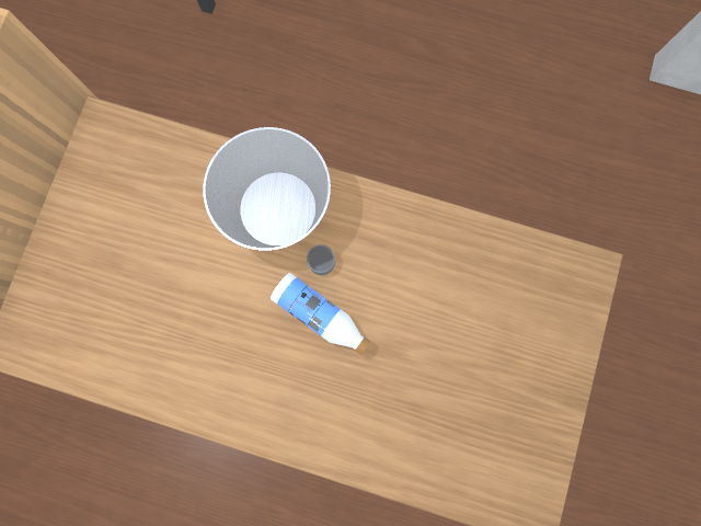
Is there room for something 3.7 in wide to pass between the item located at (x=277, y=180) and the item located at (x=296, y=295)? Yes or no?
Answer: no
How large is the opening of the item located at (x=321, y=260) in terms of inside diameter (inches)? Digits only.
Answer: 1.8
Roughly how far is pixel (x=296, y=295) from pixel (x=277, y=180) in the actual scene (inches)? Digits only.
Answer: 9.1
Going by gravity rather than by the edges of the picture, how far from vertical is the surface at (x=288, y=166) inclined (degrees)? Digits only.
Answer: 13
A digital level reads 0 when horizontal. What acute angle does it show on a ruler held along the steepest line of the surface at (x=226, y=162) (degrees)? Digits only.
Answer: 78
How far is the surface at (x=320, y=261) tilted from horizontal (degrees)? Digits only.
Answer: 0
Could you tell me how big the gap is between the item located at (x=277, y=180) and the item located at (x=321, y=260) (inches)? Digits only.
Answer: 0.9
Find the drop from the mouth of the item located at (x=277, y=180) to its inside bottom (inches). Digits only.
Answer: 5.2
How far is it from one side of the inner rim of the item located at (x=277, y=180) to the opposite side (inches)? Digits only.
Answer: 7.7
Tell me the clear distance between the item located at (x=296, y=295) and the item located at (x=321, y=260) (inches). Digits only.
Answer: 1.0
